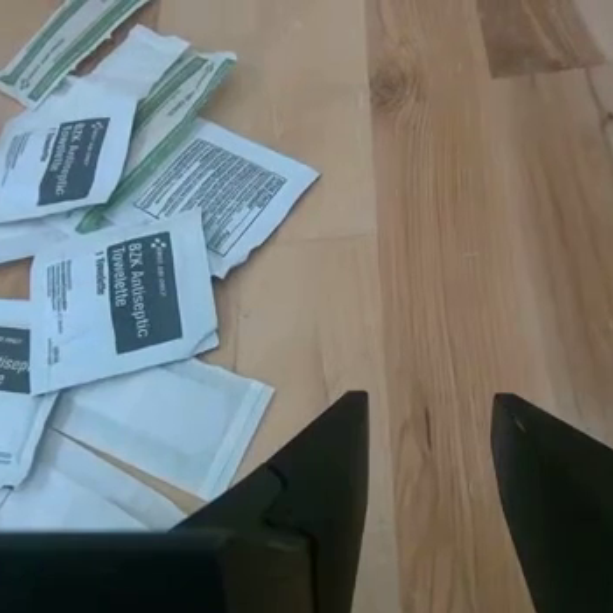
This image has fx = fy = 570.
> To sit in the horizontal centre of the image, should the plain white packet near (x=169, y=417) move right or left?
Right
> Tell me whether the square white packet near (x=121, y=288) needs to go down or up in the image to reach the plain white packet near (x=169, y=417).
Down
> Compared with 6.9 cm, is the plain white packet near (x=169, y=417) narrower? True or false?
True
